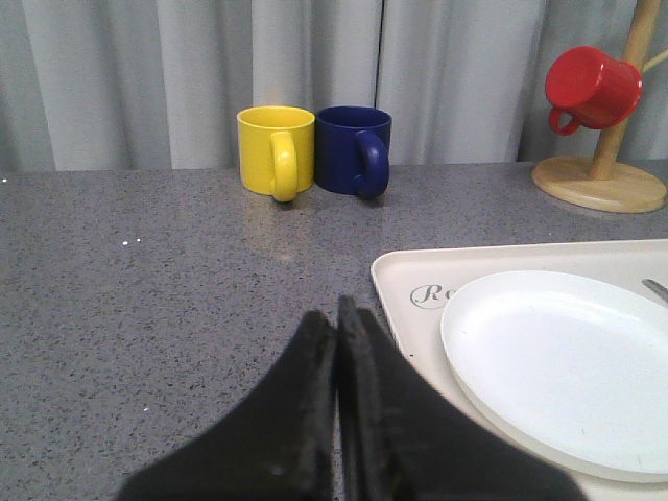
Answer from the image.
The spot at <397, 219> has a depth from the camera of 54.2 centimeters.
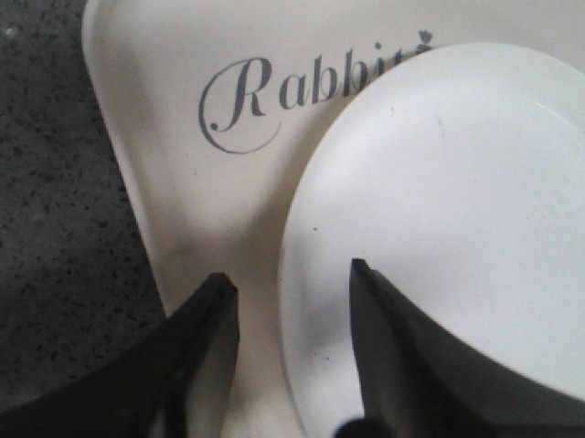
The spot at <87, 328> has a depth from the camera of 13.5 centimeters.
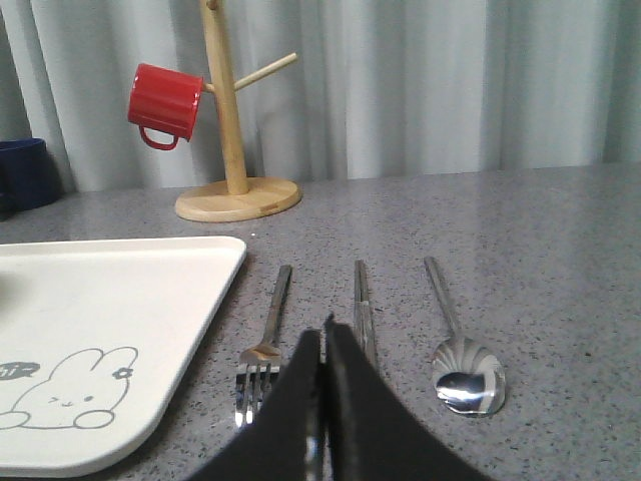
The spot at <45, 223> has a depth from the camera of 57.0 centimeters.
